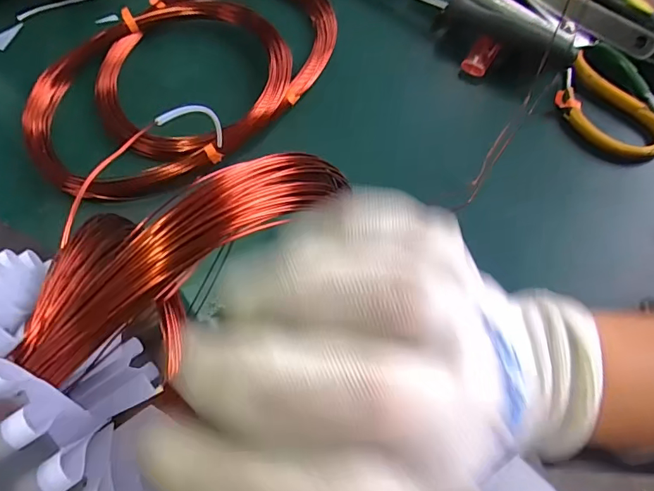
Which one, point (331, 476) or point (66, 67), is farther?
point (66, 67)

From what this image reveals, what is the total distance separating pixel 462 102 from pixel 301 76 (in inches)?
5.07

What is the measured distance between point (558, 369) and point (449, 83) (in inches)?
10.56

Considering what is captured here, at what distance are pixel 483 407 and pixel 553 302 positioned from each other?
83 millimetres

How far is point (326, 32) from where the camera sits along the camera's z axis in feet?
1.218

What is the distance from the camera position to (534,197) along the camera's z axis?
0.370m

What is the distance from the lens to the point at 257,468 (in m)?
0.094

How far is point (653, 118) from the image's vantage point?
0.323 meters

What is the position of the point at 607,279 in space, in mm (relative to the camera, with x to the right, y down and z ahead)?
(202, 25, 325)

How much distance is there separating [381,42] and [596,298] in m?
0.265

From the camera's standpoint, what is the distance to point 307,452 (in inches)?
3.73

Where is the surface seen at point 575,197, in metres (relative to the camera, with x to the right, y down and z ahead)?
(0.193, -0.038, 0.350)

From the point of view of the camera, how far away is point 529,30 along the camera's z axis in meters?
0.337

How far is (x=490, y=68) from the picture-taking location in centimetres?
35.9

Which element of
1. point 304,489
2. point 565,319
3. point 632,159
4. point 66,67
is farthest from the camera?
point 66,67

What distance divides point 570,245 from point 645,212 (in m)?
0.054

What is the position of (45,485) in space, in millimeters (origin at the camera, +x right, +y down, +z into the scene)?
(-65, 56, 104)

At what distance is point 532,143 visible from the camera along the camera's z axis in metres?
0.365

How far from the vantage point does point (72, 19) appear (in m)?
0.404

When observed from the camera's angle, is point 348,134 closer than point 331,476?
No

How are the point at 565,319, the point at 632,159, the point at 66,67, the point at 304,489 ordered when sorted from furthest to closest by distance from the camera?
the point at 66,67 > the point at 632,159 > the point at 565,319 > the point at 304,489

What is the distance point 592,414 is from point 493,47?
300mm

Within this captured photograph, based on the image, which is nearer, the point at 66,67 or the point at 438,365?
the point at 438,365
